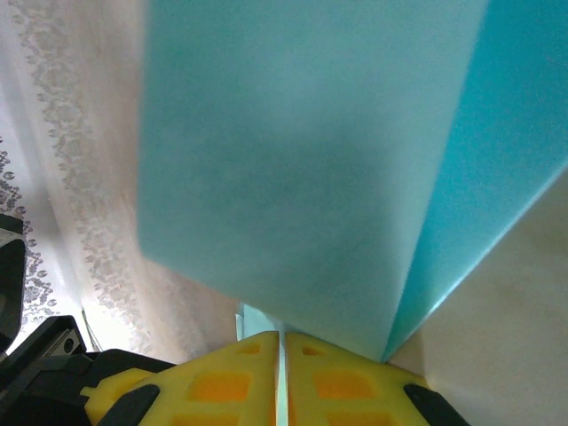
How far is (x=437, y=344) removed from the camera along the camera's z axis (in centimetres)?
6.1

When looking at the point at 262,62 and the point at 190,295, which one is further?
the point at 190,295

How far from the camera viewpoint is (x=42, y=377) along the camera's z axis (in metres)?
0.120

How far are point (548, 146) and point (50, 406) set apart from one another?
0.490 feet

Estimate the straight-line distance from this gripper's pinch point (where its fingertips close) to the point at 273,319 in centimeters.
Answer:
0.8

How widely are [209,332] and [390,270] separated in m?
0.107

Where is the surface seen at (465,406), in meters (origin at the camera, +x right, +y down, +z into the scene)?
(0.031, 0.033, 0.060)

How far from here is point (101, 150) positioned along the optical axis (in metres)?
0.210

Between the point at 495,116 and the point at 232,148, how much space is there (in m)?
0.057

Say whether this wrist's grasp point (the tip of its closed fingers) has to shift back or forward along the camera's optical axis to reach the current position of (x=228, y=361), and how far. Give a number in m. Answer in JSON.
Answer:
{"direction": "back", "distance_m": 0.020}

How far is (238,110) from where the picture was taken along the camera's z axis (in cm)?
8.0

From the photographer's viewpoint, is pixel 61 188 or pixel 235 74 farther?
pixel 61 188

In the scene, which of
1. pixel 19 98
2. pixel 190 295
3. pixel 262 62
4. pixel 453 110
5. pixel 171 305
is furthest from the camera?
pixel 19 98

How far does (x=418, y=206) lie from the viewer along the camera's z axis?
5.7 centimetres

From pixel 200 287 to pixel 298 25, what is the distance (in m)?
0.109

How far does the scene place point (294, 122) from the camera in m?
0.069

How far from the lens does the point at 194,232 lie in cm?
11.3

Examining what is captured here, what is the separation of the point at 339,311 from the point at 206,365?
30 millimetres

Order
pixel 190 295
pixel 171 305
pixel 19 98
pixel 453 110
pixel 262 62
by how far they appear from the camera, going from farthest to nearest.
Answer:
pixel 19 98
pixel 171 305
pixel 190 295
pixel 262 62
pixel 453 110

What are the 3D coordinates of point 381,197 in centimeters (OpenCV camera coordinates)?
(1.7, -0.3, 6.1)

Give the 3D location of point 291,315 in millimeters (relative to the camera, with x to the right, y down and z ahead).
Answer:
(2, 25, 89)

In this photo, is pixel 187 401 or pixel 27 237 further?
pixel 27 237

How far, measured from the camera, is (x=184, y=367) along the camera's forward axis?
7.0cm

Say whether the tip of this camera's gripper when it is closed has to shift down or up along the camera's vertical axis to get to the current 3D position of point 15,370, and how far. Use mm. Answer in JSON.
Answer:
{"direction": "down", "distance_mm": 22}

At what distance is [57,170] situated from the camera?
60.4 centimetres

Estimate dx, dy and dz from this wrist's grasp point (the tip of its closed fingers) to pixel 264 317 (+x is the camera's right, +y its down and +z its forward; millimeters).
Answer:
(-6, -7, 5)

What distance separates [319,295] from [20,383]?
11.1cm
